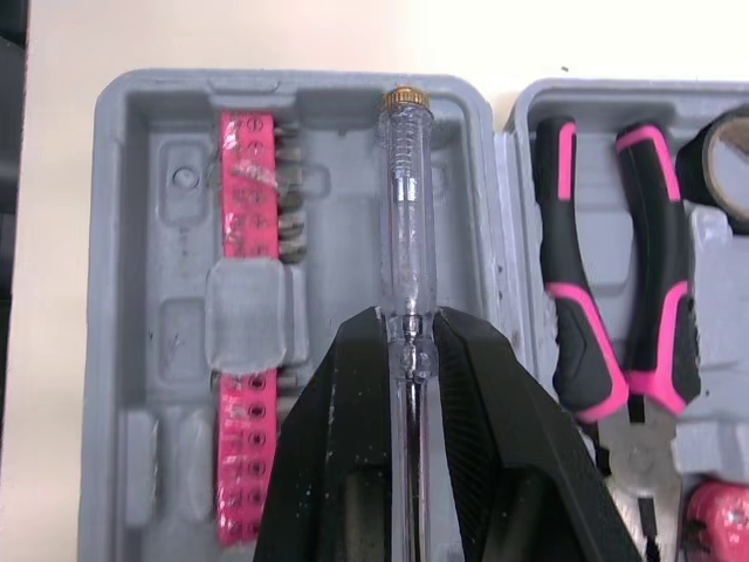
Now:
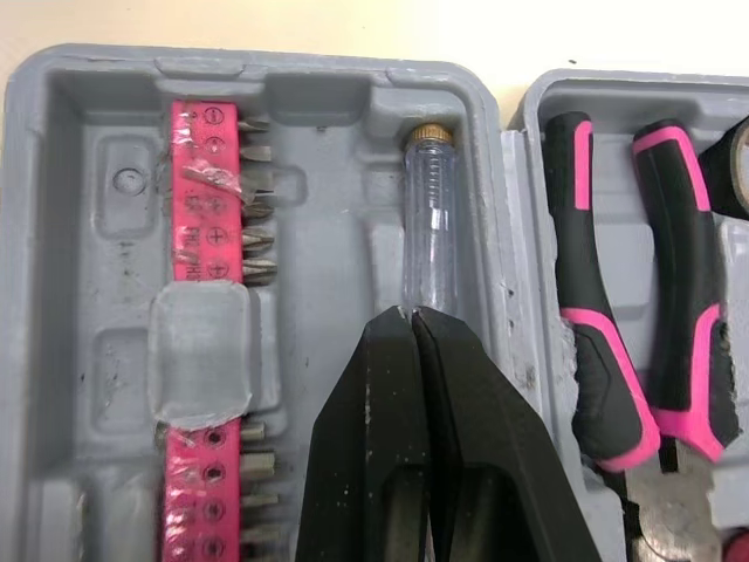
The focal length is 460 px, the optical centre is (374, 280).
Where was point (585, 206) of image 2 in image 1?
[567, 198]
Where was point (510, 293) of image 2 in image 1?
[500, 269]
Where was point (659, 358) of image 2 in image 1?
[634, 329]
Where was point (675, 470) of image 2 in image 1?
[642, 421]
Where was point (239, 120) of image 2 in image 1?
[275, 127]
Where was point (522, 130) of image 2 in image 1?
[513, 132]
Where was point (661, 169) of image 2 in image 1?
[639, 164]
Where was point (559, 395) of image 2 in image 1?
[541, 355]
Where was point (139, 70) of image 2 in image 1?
[196, 89]
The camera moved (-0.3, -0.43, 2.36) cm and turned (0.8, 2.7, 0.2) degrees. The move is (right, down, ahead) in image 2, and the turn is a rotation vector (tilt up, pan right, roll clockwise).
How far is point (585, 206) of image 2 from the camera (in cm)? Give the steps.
Same point in image 1: (567, 198)
Lens distortion: small
Corrected for the turn = (567, 198) rotated by (-0.8, -2.7, -0.2) degrees = (541, 205)
Disparity in x = 541 - 585 = -44 px
Pixels from centre = 541 - 374 = 167 px
Depth = (focal length * move right - pixels from centre * move ahead) / disparity = (460 * (-0.3) - 167 * 2.36) / (-44) = (-138 - 394.12) / (-44) = -532.12 / (-44) = 12.1 cm
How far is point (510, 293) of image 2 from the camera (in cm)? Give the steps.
Same point in image 1: (500, 269)
Lens distortion: small
Corrected for the turn = (500, 269) rotated by (-0.8, -2.7, -0.2) degrees = (477, 275)
Disparity in x = 477 - 510 = -33 px
Pixels from centre = 477 - 374 = 103 px
Depth = (focal length * move right - pixels from centre * move ahead) / disparity = (460 * (-0.3) - 103 * 2.36) / (-33) = (-138 - 243.08) / (-33) = -381.08 / (-33) = 11.5 cm
